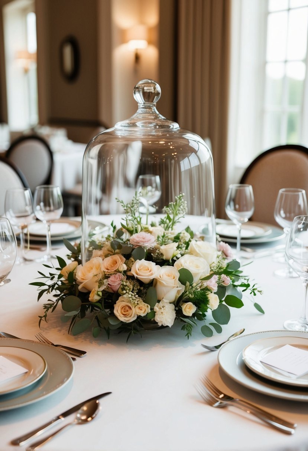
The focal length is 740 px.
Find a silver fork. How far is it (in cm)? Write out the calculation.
Location: (249, 411)
Edges: (194, 386), (294, 431)
Size in the image = √((294 − 194)² + (431 − 386)²) = 110 px
True size ≈ 17.5 cm
Distance = focal length × true size ÷ size in the image = 740 × 17.5 ÷ 110 = 117.7 cm
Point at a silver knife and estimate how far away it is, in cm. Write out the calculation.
Location: (53, 421)
Edges: (12, 444), (110, 391)
Size in the image = √((110 − 12)² + (444 − 391)²) = 111 px
True size ≈ 17.0 cm
Distance = focal length × true size ÷ size in the image = 740 × 17.0 ÷ 111 = 113.3 cm
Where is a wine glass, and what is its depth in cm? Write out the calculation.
Location: (48, 209)
Edges: (48, 185), (48, 259)
Size in the image = 259 − 185 = 74 px
True size ≈ 18.1 cm
Distance = focal length × true size ÷ size in the image = 740 × 18.1 ÷ 74 = 181.0 cm
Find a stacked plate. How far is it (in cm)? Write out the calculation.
Location: (248, 231)
Edges: (216, 229), (283, 234)
Size in the image = √((283 − 216)² + (234 − 229)²) = 67 px
True size ≈ 18.3 cm
Distance = focal length × true size ÷ size in the image = 740 × 18.3 ÷ 67 = 202.1 cm
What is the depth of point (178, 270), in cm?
135.8
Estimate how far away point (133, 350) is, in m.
1.335
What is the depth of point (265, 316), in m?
1.463
